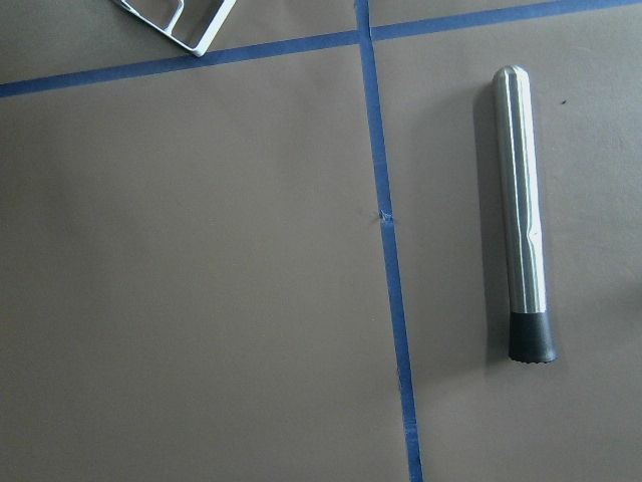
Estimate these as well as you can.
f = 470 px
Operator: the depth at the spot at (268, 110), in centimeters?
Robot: About 34.8 cm from the camera.
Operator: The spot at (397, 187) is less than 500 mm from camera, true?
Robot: Yes.
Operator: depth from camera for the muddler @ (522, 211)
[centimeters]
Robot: The camera is 32.7 cm from the muddler @ (522, 211).
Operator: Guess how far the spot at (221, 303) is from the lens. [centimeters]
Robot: Maybe 36.1 cm.
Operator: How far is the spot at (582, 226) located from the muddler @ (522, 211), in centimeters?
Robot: Roughly 5.5 cm in a straight line.
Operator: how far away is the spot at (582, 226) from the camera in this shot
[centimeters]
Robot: 34.3 cm from the camera.
